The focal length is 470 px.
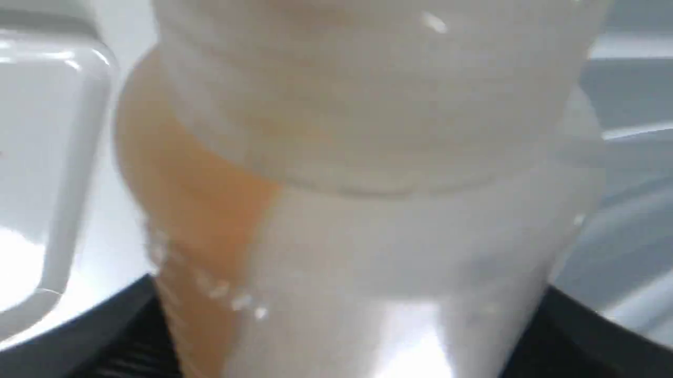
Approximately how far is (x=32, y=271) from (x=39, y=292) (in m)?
0.027

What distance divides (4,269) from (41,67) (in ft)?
0.454

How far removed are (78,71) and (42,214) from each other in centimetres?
9.9

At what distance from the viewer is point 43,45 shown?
0.243m

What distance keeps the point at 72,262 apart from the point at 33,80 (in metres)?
0.158

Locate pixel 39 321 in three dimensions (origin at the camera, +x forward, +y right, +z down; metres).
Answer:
(0.355, -0.224, 0.108)

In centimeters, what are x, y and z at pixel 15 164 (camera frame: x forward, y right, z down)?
(26.7, -18.1, -0.8)

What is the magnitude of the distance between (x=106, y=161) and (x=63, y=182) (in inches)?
1.25

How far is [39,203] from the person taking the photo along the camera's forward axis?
0.296 meters

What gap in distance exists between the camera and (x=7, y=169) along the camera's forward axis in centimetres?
26.4

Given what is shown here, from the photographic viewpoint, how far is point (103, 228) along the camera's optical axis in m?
0.363

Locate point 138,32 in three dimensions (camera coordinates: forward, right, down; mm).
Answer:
(289, -121, -89)

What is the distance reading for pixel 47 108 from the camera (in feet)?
0.871

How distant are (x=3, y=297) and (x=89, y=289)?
3.07 inches

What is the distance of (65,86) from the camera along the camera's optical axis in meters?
0.268

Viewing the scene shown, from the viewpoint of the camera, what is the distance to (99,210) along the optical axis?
34.6 cm

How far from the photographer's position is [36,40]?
238 mm

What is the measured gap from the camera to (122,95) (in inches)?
11.83
